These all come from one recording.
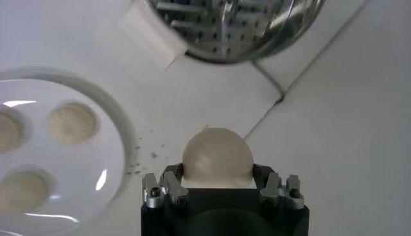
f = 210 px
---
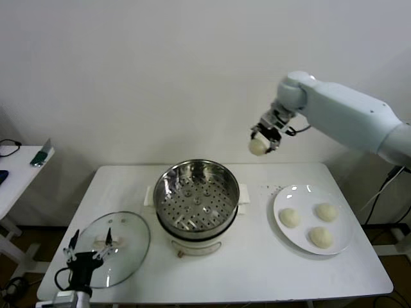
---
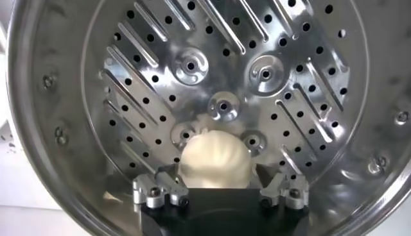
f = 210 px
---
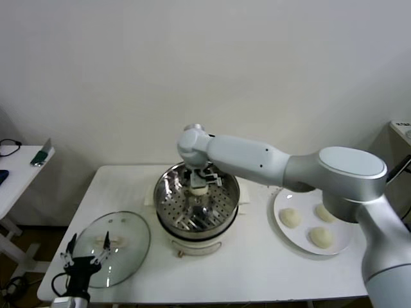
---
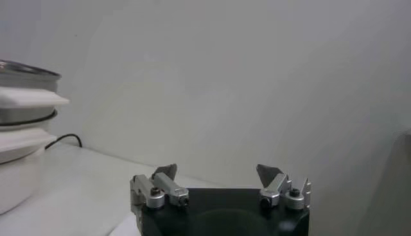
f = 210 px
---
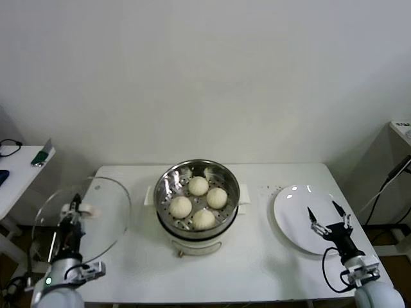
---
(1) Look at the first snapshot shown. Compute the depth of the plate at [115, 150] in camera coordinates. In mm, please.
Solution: approx. 479 mm
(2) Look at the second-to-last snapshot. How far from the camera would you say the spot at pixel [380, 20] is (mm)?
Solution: approx. 500 mm
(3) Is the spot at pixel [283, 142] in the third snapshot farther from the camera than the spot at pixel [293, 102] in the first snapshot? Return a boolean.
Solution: false
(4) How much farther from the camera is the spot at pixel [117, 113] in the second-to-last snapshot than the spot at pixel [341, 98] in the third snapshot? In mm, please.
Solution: 414 mm
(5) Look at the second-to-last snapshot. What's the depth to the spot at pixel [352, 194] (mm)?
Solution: approx. 557 mm
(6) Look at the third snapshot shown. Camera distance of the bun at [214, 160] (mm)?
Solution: approx. 219 mm
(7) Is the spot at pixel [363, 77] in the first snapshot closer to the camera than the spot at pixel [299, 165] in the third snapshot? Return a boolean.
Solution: false
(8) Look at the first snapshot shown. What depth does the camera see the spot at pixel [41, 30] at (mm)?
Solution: approx. 398 mm
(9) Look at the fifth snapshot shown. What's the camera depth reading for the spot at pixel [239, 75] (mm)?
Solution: approx. 563 mm
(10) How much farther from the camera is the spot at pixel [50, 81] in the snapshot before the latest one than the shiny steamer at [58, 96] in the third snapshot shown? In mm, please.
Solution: 168 mm
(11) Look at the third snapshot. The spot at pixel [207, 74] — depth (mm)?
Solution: approx. 205 mm
